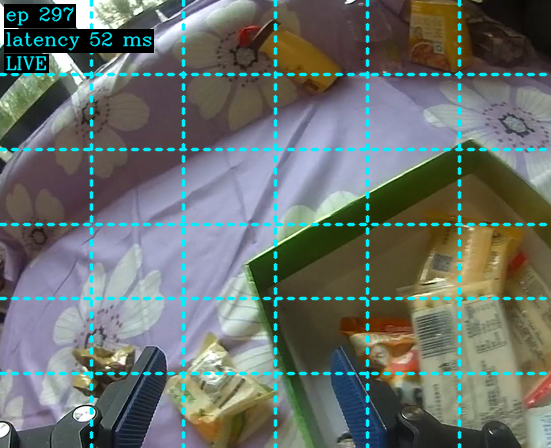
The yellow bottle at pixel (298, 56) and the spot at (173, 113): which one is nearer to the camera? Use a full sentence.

Of the yellow bottle at pixel (298, 56) and the spot at (173, 113), the lower depth value goes to the yellow bottle at pixel (298, 56).

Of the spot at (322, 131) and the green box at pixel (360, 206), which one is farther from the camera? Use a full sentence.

Of the green box at pixel (360, 206) and the spot at (322, 131), the one farther from the camera is the spot at (322, 131).

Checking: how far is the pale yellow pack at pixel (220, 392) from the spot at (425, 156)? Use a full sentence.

The distance of the pale yellow pack at pixel (220, 392) from the spot at (425, 156) is about 11.8in.

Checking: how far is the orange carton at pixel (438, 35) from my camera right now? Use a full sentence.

In this image, the depth of the orange carton at pixel (438, 35) is roughly 14.7in.

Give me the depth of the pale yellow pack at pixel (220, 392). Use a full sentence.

The distance between the lens and the pale yellow pack at pixel (220, 392) is 8.1in.

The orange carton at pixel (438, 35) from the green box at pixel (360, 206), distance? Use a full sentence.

The actual distance between the orange carton at pixel (438, 35) and the green box at pixel (360, 206) is close to 14.9in.

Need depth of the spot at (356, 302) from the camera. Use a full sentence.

By my estimate, the spot at (356, 302) is 9.4in from the camera.

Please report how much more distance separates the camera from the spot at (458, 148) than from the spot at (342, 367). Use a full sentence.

The camera's distance to the spot at (458, 148) is greater than its distance to the spot at (342, 367) by 4.4in.

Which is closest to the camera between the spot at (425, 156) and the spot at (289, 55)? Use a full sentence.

Looking at the spot at (425, 156) and the spot at (289, 55), what sits nearer the lens is the spot at (425, 156).

